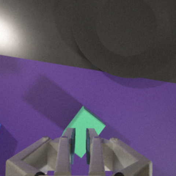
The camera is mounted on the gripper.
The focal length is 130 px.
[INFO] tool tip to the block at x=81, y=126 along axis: 0.03m.
